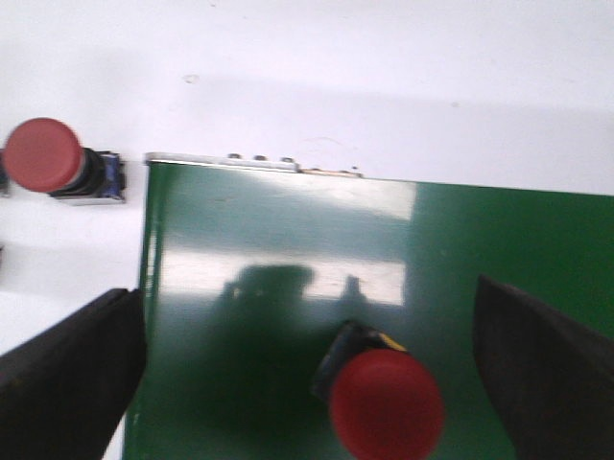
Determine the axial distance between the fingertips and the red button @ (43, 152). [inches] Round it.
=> about 5 inches
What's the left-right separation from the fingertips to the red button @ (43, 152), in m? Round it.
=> 0.13 meters left
